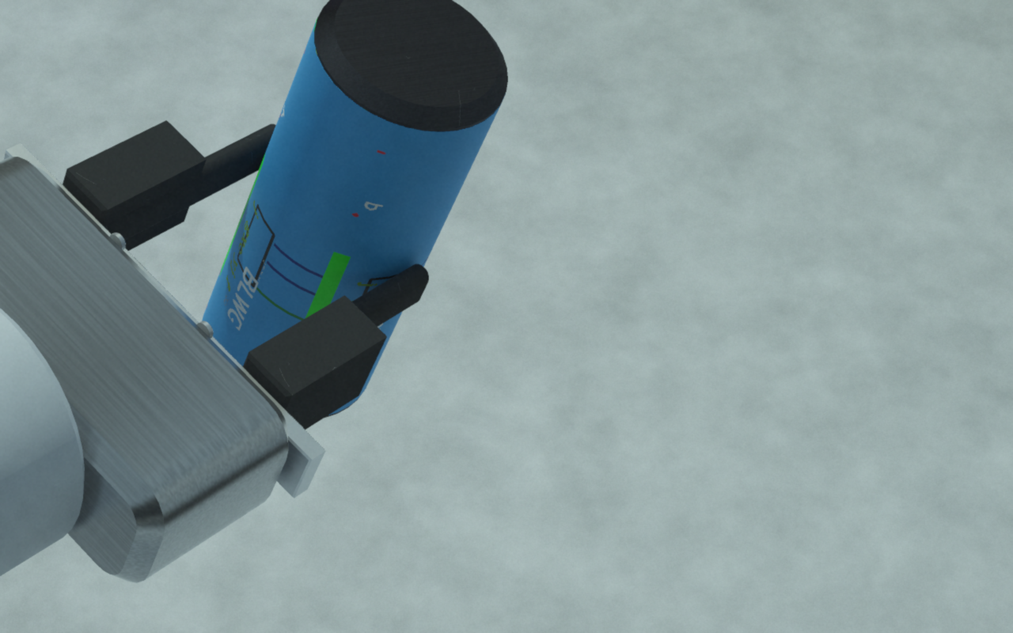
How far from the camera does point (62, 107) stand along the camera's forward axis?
1.804 meters

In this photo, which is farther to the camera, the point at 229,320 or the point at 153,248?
the point at 153,248

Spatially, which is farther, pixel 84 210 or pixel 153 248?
pixel 153 248

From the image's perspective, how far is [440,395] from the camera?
162.6 cm

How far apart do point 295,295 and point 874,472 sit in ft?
3.180

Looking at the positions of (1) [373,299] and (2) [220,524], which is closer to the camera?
(2) [220,524]

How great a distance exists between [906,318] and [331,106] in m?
1.099

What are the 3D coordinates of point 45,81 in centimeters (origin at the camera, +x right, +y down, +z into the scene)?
(-34.6, -17.6, 182.2)

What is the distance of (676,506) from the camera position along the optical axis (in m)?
1.567

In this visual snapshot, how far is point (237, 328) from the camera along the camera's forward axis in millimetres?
692

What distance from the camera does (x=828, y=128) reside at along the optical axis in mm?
1796

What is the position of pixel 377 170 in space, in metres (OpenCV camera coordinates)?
(-0.033, -0.038, 0.631)

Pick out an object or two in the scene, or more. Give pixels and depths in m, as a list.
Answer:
- can (358,164): 0.630 m

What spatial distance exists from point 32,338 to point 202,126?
1.215m

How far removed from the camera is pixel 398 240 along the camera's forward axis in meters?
0.654

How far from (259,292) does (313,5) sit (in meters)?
1.229

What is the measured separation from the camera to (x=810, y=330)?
1.666 m

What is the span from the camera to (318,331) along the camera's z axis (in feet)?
2.071
